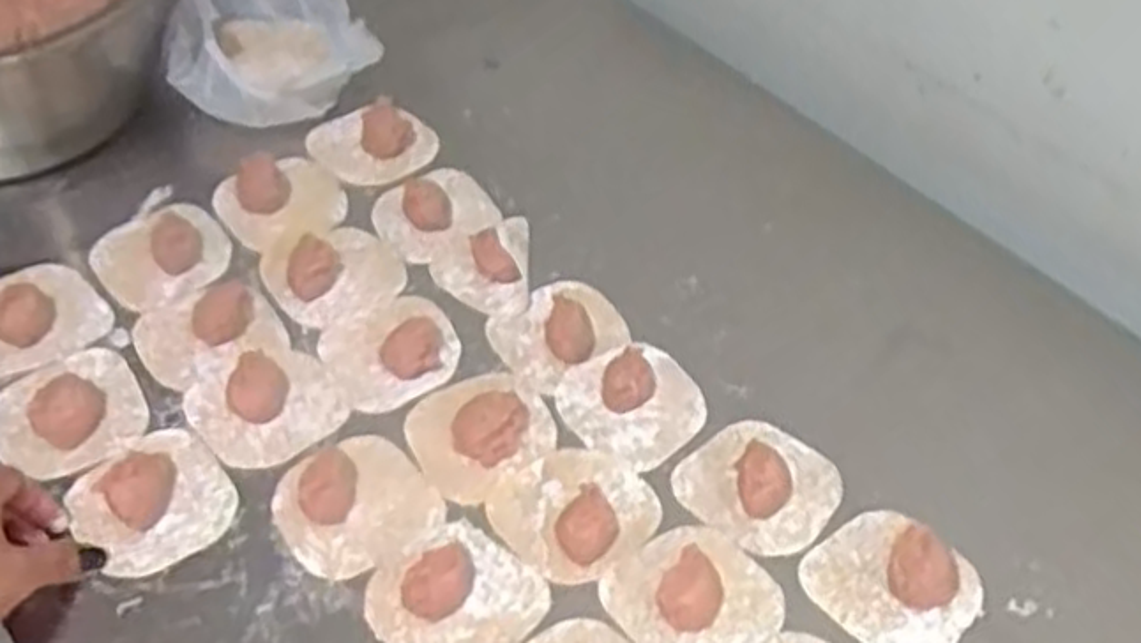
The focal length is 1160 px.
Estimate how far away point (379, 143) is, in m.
0.782
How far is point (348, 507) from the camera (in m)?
0.588
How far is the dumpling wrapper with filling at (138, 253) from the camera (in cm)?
71.8
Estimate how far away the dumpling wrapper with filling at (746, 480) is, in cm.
61.9
